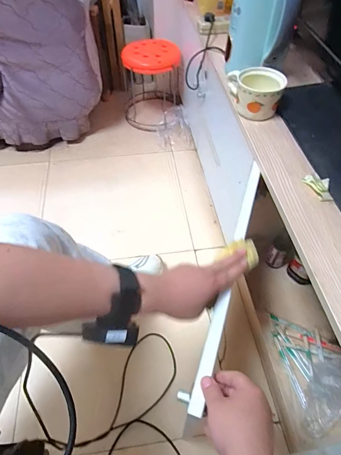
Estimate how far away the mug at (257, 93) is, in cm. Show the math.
Endpoints: (227, 84), (287, 84)
True size ≈ 13.5 cm
Size in the image = 287 − 227 = 60 px
Focal length ≈ 320 px
Distance from the camera = focal length × true size / size in the image = 320 × 13.5 / 60 = 72.0 cm
